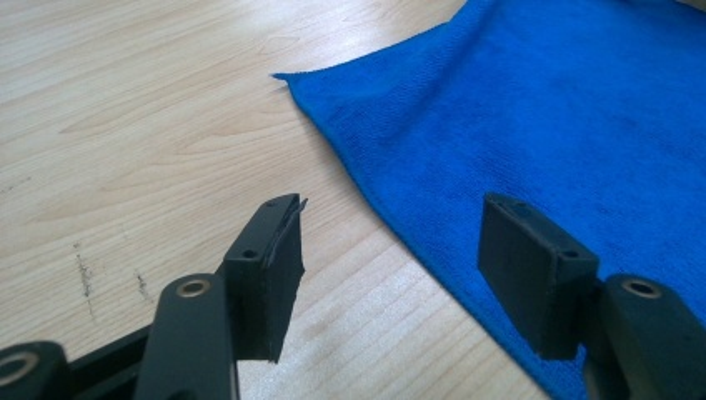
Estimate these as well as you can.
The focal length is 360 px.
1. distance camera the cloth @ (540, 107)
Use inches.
8.3 inches
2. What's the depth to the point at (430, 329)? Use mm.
146 millimetres
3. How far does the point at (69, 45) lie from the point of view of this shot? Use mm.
249 millimetres
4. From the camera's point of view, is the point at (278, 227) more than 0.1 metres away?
No
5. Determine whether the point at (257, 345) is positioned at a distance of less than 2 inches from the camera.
No
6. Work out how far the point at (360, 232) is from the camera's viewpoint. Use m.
0.170 metres
